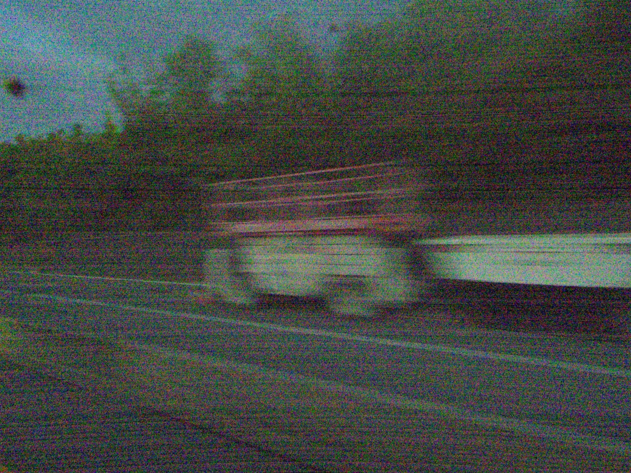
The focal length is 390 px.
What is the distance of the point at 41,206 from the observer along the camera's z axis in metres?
23.3

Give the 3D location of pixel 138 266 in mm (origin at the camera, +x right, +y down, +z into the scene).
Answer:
(-7126, 1160, 15397)

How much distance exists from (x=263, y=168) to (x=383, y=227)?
692 centimetres

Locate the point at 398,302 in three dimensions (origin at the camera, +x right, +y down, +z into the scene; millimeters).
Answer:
(1975, 1515, 9184)

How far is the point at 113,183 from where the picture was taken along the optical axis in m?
21.4

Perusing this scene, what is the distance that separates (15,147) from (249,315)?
170ft

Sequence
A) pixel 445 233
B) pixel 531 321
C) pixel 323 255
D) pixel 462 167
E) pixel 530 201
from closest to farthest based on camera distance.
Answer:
pixel 531 321 < pixel 323 255 < pixel 445 233 < pixel 530 201 < pixel 462 167

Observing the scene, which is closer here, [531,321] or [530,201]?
[531,321]

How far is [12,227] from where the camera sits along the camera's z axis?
84.5 ft

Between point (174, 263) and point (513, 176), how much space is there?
39.2 ft

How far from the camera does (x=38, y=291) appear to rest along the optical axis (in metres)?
12.5

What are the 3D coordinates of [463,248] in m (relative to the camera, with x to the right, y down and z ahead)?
(2.65, 0.21, 6.99)

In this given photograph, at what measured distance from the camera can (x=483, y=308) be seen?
22.3ft

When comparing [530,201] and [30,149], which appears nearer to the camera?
[530,201]

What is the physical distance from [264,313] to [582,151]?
32.5 ft

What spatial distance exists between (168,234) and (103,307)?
5669 mm

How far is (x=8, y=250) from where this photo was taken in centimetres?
2210

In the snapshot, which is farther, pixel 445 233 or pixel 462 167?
pixel 462 167

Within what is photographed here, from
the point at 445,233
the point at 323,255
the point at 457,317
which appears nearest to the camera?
the point at 457,317

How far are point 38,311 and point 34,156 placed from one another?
38.3 meters

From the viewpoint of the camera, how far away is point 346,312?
769 cm

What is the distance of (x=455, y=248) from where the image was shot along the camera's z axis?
7082 millimetres

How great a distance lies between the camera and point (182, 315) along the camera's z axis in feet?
27.0
